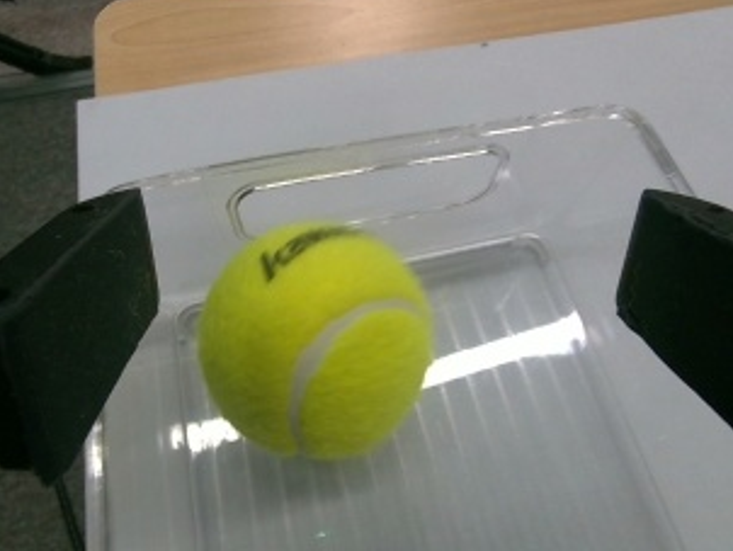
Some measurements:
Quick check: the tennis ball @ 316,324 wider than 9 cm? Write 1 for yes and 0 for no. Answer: 0
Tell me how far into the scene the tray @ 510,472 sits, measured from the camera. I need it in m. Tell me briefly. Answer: The tray @ 510,472 lies at roughly 0.177 m from the camera.
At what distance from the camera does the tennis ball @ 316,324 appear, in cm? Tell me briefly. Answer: The distance from the camera to the tennis ball @ 316,324 is 12.8 cm.
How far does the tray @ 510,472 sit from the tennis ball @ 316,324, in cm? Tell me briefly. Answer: The tray @ 510,472 lies at a distance from the tennis ball @ 316,324 of about 9.7 cm.
